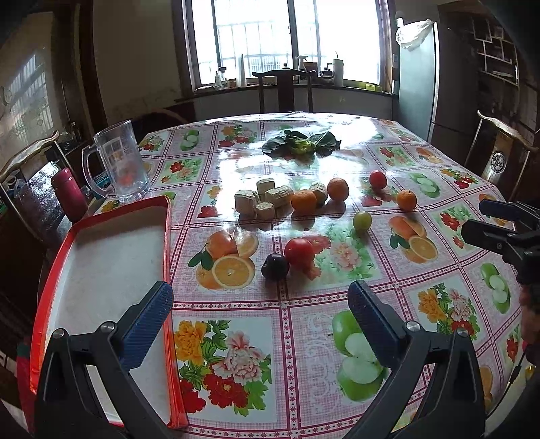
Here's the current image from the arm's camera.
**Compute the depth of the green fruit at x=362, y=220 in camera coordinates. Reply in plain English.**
I'd say 0.239 meters.

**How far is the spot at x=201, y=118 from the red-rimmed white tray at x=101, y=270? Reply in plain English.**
1.595 meters

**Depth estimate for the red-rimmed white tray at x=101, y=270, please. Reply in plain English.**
About 0.222 meters.

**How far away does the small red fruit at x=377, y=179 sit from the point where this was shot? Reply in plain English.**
0.310 meters, roughly.

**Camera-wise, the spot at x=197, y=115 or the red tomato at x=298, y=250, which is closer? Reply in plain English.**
The red tomato at x=298, y=250 is closer to the camera.

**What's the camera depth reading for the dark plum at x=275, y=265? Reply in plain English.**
The dark plum at x=275, y=265 sits about 0.197 meters away.

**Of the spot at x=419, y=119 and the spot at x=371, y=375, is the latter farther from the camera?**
No.

